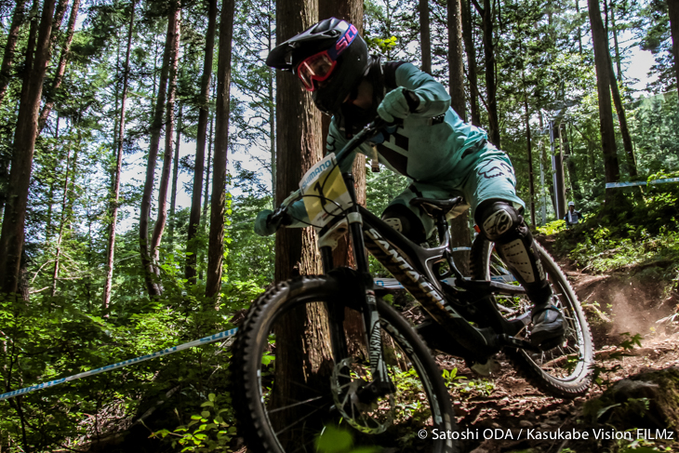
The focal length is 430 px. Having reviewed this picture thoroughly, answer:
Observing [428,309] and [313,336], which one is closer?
[428,309]

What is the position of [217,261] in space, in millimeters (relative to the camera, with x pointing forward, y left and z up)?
(8570, 2464, -712)

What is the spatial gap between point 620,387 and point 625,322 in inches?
107

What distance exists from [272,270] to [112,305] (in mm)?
16788

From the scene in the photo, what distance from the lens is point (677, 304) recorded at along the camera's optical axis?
4.16 meters

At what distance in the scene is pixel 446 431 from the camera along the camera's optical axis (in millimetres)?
1933

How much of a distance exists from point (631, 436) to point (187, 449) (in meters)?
2.41

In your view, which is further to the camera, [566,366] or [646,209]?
[646,209]

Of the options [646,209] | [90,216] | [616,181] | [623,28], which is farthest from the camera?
[623,28]

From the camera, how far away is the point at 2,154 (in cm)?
1198

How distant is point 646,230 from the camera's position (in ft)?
24.8

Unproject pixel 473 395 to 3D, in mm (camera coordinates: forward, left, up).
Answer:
(2986, -943, -1188)

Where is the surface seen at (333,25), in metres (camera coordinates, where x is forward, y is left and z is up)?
(2.24, 0.03, 1.06)

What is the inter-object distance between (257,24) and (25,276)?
1738 centimetres

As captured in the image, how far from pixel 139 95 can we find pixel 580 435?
26.4m

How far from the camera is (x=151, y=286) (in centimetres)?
696

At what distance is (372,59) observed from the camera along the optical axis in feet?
8.06

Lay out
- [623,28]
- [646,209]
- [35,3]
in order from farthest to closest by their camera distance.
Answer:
1. [623,28]
2. [35,3]
3. [646,209]

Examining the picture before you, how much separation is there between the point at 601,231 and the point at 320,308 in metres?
8.23

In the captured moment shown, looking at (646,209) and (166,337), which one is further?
(646,209)

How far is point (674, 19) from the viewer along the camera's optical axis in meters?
8.02

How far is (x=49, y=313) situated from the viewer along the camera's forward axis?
3746 mm

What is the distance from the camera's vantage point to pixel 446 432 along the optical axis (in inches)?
76.0
